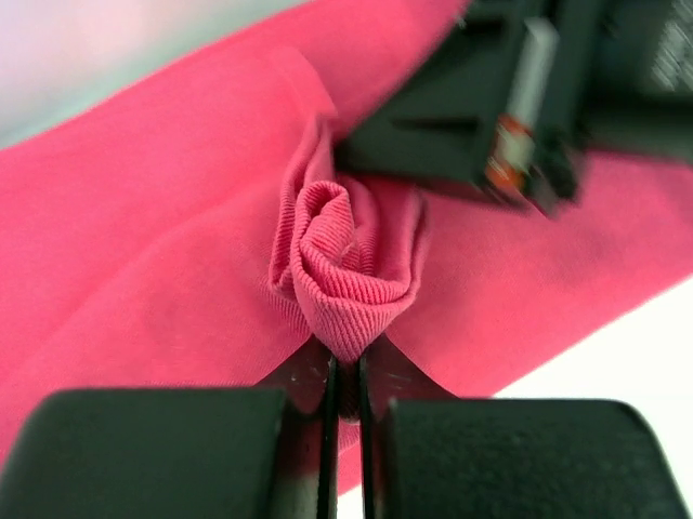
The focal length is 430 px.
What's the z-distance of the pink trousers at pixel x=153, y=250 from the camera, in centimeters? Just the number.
20
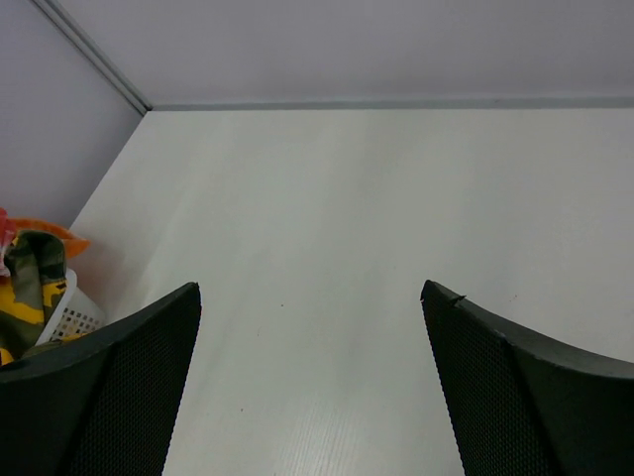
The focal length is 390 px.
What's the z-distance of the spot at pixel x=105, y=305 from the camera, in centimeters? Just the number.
64
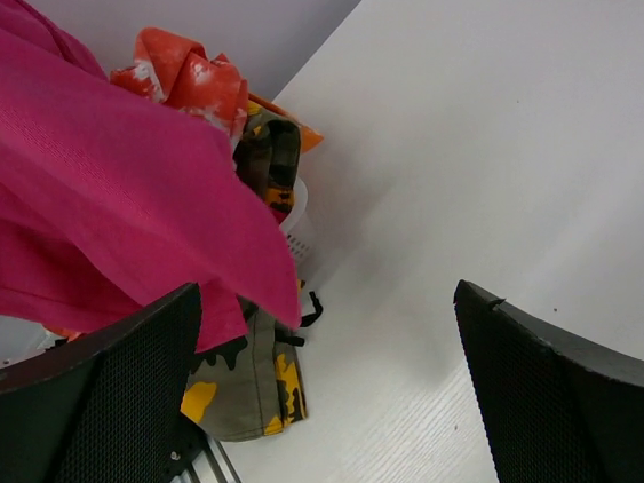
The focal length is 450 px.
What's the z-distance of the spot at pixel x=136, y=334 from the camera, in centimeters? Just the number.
10
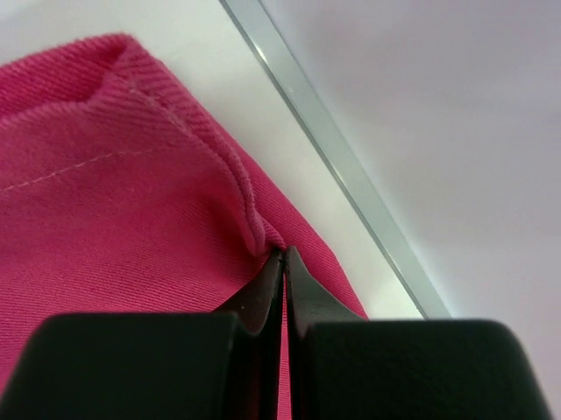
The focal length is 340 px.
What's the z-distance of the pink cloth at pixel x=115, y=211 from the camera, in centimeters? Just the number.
16
